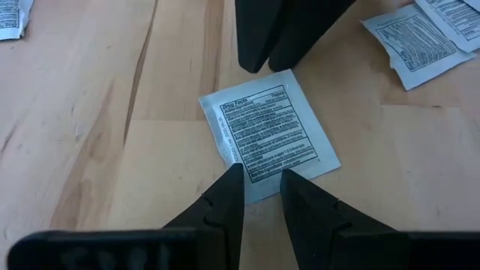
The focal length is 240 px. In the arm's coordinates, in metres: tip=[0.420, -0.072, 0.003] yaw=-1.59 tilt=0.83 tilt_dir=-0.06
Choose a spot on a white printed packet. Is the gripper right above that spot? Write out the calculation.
White printed packet: at (268, 134)
Where the gripper would land: (264, 180)
Error right in the picture ≈ 0.004 m
Error up in the picture ≈ 0.022 m
Picture right, in the arm's axes = (cos(yaw), sin(yaw)) = (cos(-1.59), sin(-1.59)) = (-0.019, -1.000)
Picture up, in the arm's axes = (-sin(yaw), cos(yaw)) = (1.000, -0.019)
Move = error right · picture right + error up · picture up = 0.004 · (-0.019, -1.000) + 0.022 · (1.000, -0.019) = (0.022, -0.004) m
Target = tip + move = (0.420, -0.072) + (0.022, -0.004) = (0.442, -0.076) m
Distance to move = √(0.022² + (-0.004)²) = 0.022 m
Lined up (within 0.02 m)? 0.022 ≥ 0.02, so no
